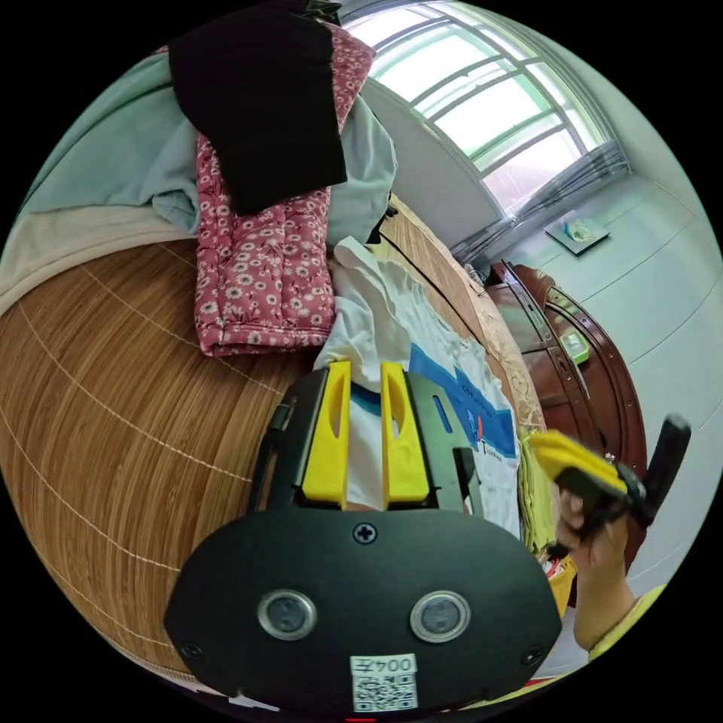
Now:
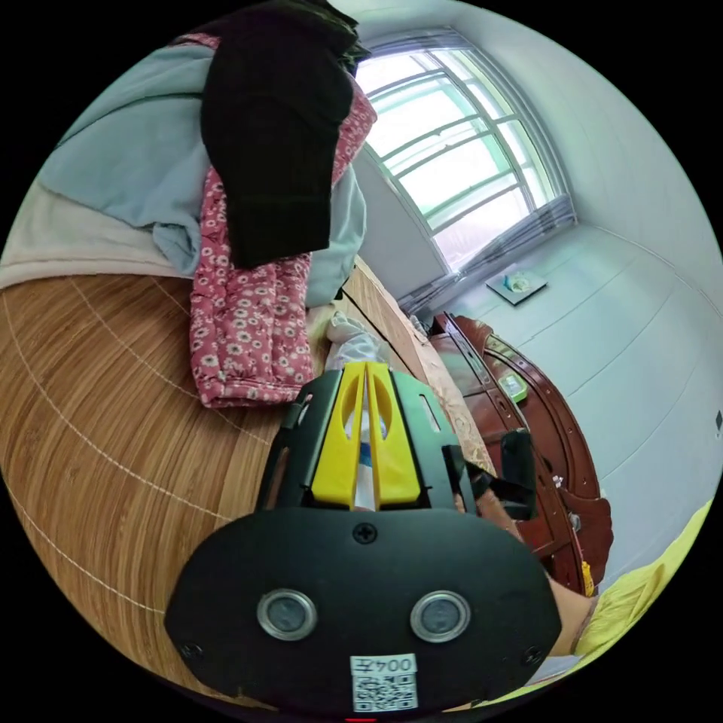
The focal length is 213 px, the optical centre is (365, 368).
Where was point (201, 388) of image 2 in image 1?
[200, 336]
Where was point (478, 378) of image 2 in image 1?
[539, 334]
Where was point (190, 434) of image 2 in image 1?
[190, 383]
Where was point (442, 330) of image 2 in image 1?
[500, 280]
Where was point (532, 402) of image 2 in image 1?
[593, 366]
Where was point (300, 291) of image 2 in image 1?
[315, 229]
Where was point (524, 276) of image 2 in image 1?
[584, 224]
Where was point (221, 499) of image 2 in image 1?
[218, 450]
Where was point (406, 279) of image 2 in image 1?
[458, 225]
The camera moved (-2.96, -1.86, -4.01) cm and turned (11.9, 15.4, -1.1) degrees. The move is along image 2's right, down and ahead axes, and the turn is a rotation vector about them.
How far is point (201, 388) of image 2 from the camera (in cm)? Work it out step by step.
Match in image 1: (200, 336)
Lens distortion: too large to triangulate
Depth ≈ 14.1 cm
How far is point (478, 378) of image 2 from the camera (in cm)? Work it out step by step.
Match in image 1: (539, 334)
Lens distortion: too large to triangulate
Depth ≈ 151.9 cm
